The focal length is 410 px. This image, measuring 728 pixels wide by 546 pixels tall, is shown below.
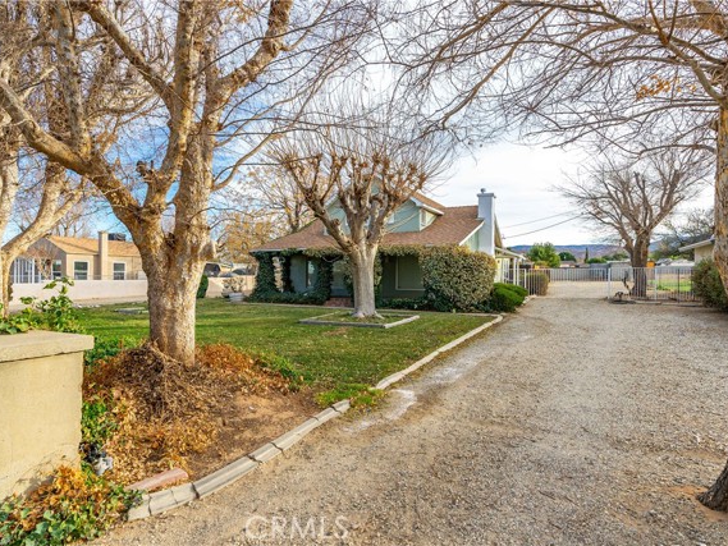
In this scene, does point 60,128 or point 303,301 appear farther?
point 303,301

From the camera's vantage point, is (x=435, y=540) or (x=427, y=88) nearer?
(x=435, y=540)

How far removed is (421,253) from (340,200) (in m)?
5.32

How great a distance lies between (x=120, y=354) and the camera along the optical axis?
4697 millimetres

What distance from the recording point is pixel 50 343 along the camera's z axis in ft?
9.26

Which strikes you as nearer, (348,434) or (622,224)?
(348,434)

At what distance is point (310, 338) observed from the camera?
31.9 feet

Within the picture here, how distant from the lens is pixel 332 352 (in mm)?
8036

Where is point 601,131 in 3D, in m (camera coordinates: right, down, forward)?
(2.36, -1.41, 4.05)

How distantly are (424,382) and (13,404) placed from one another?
16.2ft

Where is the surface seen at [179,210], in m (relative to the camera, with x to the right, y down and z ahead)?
(-2.20, -0.75, 4.97)

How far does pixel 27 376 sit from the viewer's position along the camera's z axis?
272 cm

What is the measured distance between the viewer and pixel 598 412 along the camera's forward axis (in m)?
5.04

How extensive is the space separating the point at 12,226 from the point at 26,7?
254 inches

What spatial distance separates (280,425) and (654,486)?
3.41 meters

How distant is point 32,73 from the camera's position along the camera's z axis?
6.02m

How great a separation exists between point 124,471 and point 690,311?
18.1m

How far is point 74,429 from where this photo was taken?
303 centimetres

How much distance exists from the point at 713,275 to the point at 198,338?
55.5 ft

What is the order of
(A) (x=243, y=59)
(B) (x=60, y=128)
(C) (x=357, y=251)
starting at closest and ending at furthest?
(A) (x=243, y=59)
(B) (x=60, y=128)
(C) (x=357, y=251)

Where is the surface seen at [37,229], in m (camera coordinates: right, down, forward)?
(-6.27, -0.84, 8.05)

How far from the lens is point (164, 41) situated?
5378 mm

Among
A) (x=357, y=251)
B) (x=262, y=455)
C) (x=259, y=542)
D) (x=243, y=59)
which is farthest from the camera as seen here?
(x=357, y=251)
